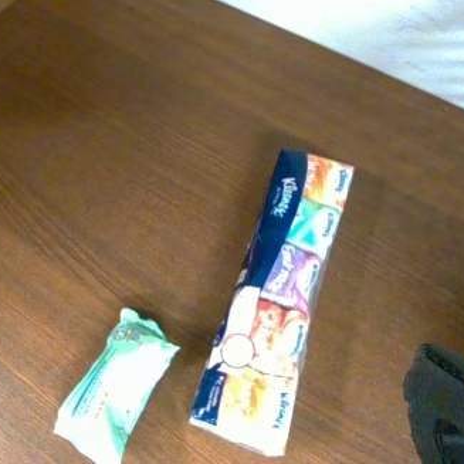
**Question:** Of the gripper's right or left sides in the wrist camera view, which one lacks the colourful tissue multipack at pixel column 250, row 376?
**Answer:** Left.

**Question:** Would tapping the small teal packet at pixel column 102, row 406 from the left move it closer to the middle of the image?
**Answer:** Yes.

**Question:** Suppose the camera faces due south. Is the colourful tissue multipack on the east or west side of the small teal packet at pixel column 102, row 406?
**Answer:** West.

